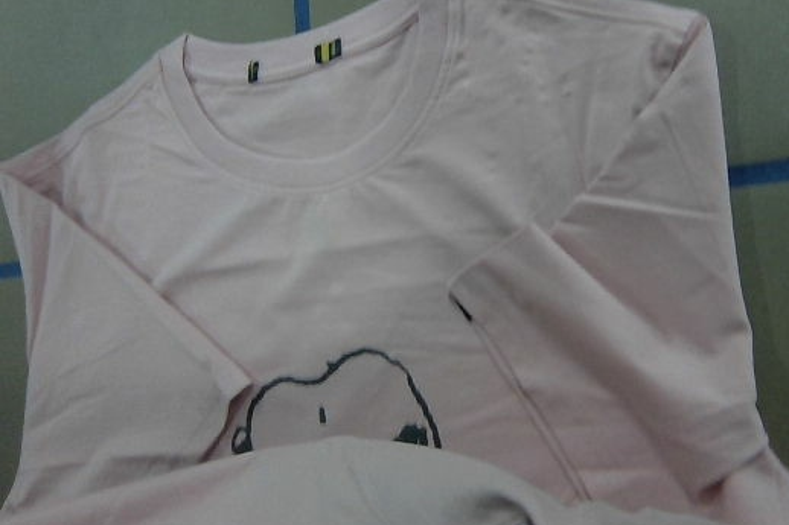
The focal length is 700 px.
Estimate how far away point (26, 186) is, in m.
0.455
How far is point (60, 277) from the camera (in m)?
0.434
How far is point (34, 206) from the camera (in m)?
0.449
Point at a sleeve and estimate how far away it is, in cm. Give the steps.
Position in the image: (611, 308)
Opposite edges: (450, 288), (734, 250)
Apparent span = √((734 − 450)² + (288 − 250)²) = 287 px
Physical span ≈ 13.4 cm
Depth = focal length × physical span / apparent span = 700 × 13.4 / 287 = 32.7 cm
